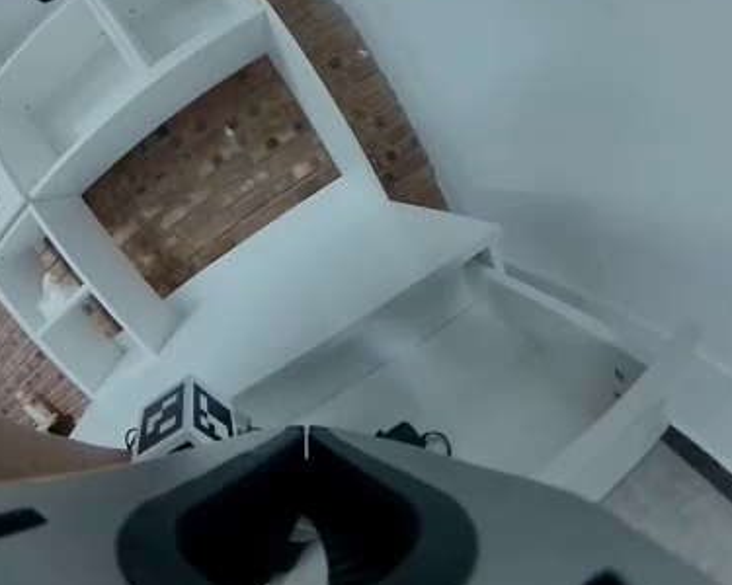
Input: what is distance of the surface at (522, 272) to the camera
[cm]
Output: 95.1 centimeters
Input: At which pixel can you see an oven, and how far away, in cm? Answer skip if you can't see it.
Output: skip
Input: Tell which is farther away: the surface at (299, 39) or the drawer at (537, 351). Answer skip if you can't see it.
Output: the surface at (299, 39)
